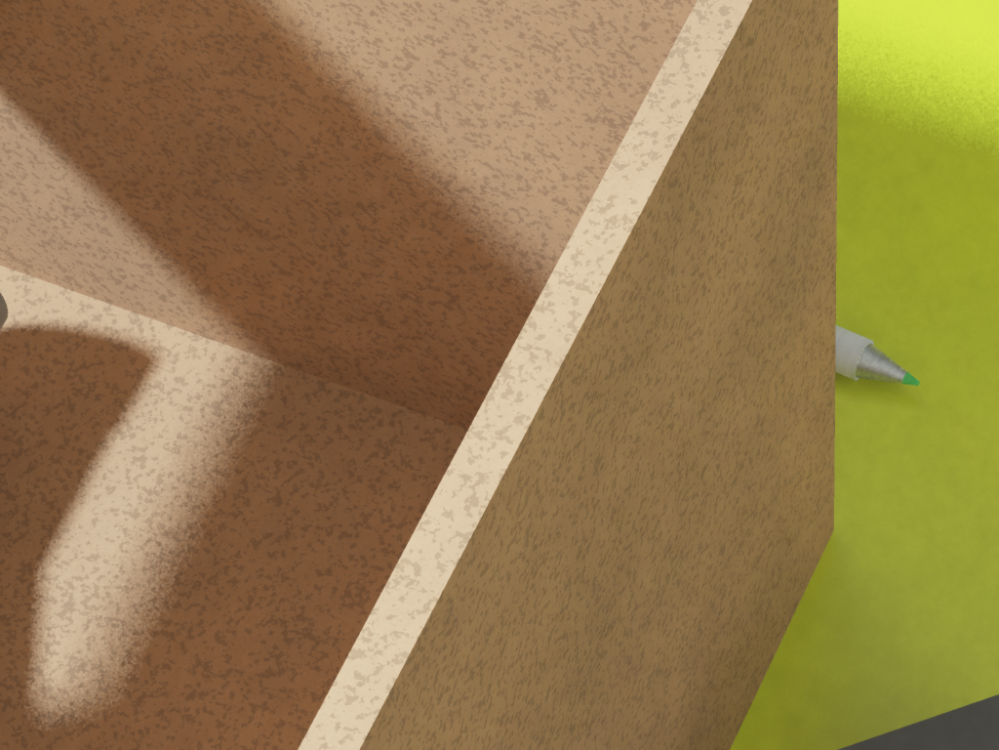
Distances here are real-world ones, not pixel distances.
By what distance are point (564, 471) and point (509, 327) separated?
0.19 meters

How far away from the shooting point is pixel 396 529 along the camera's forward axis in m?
0.88

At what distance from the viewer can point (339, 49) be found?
0.79 meters

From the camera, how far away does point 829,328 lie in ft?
2.64

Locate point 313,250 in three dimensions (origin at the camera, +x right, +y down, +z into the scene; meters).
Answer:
(-0.038, -0.025, 0.855)

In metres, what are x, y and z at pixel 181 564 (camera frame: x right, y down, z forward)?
(-0.066, 0.039, 0.874)

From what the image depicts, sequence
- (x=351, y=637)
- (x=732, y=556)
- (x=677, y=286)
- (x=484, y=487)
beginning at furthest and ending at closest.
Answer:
(x=351, y=637)
(x=732, y=556)
(x=677, y=286)
(x=484, y=487)

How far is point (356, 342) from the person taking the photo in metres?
0.88

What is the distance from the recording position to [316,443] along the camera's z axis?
0.89m

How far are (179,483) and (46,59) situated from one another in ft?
0.33

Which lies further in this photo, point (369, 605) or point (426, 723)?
point (369, 605)

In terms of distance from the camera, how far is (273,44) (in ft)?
2.62

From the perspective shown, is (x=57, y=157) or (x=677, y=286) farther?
(x=57, y=157)

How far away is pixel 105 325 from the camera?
0.91 metres

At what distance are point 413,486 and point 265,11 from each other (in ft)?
0.43

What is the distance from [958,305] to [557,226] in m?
0.13

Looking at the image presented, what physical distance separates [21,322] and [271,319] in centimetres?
6.0

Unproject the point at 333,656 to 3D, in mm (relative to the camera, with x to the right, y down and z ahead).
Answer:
(-34, 58, 860)

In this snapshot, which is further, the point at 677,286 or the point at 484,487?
the point at 677,286

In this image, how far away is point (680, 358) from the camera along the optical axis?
70.3cm

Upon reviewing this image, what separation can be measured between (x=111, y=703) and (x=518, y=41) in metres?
0.18

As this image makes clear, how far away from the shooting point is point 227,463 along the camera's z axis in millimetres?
887

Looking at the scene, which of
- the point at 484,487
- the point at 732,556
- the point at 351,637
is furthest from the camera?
the point at 351,637
